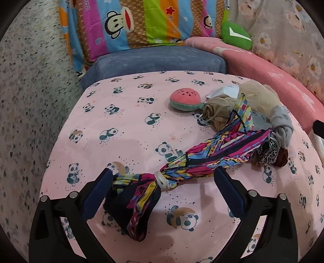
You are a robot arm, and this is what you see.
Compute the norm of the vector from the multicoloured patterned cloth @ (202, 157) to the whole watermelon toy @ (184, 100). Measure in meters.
Approximately 0.109 meters
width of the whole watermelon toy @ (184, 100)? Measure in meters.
Approximately 0.055 meters
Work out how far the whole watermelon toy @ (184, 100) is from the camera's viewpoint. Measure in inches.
Approximately 8.0 inches
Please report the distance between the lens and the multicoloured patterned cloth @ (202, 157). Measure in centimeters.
Approximately 13.1 centimeters
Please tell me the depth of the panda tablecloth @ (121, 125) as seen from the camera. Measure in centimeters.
Approximately 20.8 centimeters
